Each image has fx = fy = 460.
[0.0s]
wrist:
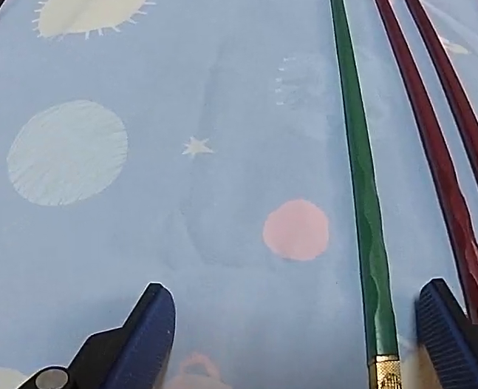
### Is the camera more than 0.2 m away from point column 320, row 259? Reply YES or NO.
NO

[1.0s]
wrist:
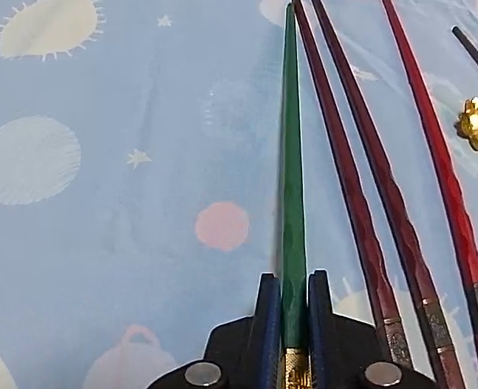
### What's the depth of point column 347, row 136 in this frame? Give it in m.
Approx. 0.191 m

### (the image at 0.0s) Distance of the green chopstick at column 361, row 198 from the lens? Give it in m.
Approx. 0.137 m

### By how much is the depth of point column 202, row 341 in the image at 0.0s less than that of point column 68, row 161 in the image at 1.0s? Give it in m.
0.057 m

